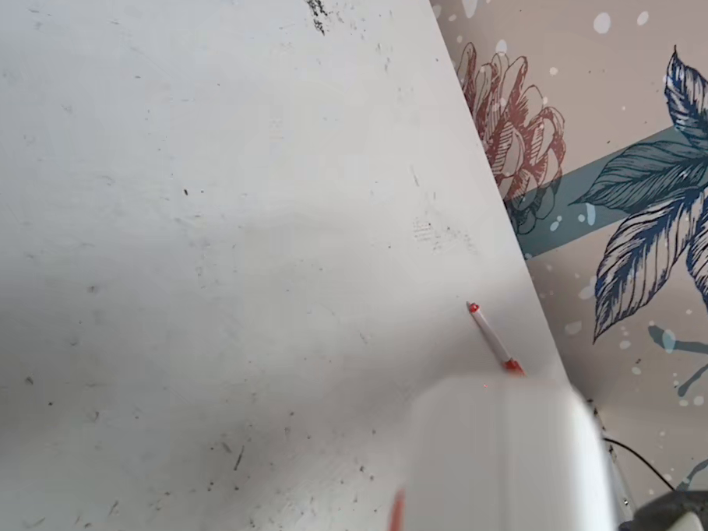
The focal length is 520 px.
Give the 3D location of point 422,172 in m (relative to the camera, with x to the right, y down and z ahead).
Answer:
(0.071, -0.087, 0.524)

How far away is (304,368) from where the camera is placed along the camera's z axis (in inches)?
12.78

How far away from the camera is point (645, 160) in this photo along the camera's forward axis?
2.024ft

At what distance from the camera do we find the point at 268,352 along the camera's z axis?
310 mm

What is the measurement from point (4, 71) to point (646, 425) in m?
0.744

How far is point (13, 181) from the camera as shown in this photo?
0.247m

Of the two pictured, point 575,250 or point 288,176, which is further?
point 575,250

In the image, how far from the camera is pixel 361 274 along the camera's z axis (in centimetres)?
39.6

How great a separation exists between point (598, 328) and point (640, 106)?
291 mm

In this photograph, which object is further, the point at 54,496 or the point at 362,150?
the point at 362,150

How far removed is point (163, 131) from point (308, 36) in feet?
0.604

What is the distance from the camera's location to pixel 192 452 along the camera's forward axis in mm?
261

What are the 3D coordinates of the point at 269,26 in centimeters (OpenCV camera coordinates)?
(-5.6, -16.2, 41.0)

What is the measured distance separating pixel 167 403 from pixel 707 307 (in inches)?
24.86

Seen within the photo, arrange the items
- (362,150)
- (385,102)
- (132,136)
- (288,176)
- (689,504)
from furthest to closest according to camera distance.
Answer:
(385,102)
(362,150)
(288,176)
(132,136)
(689,504)

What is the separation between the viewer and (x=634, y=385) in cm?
67.2

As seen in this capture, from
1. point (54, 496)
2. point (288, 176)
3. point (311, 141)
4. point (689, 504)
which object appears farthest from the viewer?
point (311, 141)

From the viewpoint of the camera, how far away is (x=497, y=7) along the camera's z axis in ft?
2.322

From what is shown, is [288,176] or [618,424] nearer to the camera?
[288,176]

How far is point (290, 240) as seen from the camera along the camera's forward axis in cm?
35.1

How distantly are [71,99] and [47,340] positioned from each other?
106 millimetres

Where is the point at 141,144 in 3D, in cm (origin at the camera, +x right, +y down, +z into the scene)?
(-9.9, -5.6, 29.5)
